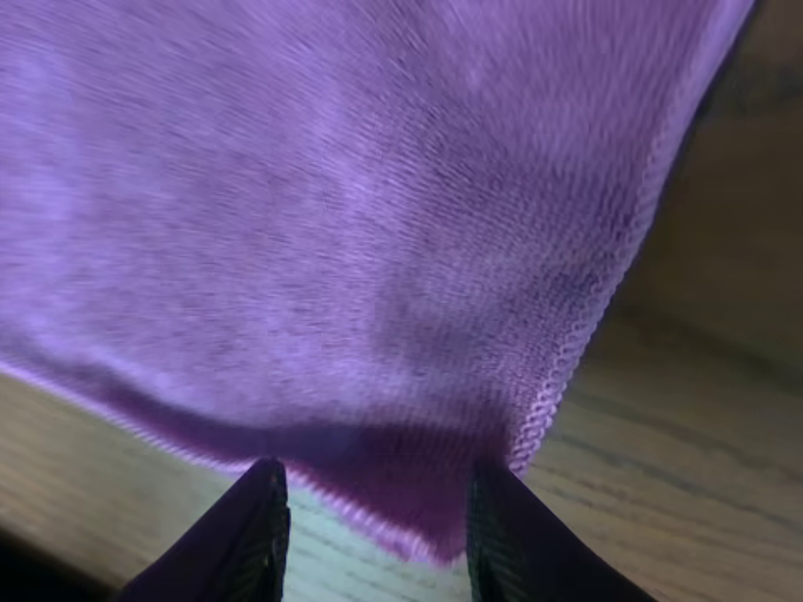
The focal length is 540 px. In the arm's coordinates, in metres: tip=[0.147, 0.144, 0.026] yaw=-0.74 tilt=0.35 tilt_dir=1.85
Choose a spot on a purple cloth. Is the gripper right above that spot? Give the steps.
Purple cloth: pixel (265, 216)
Where the gripper would land: (412, 415)
Gap right in the picture ~ -0.035 m
Gap up in the picture ~ 0.045 m
Picture right, in the arm's axes = (cos(yaw), sin(yaw)) = (cos(-0.74), sin(-0.74)) = (0.738, -0.674)
Picture up, in the arm's axes = (-sin(yaw), cos(yaw)) = (0.674, 0.738)
Move = gap right * picture right + gap up * picture up = -0.035 * (0.738, -0.674) + 0.045 * (0.674, 0.738) = (0.004, 0.057) m
New position = tip + move = (0.147, 0.144) + (0.004, 0.057) = (0.151, 0.201) m
Length of the move = sqrt(0.004**2 + 0.057**2) = 0.057 m
Lined up (within 0.02 m)? 0.057 >= 0.02, so no
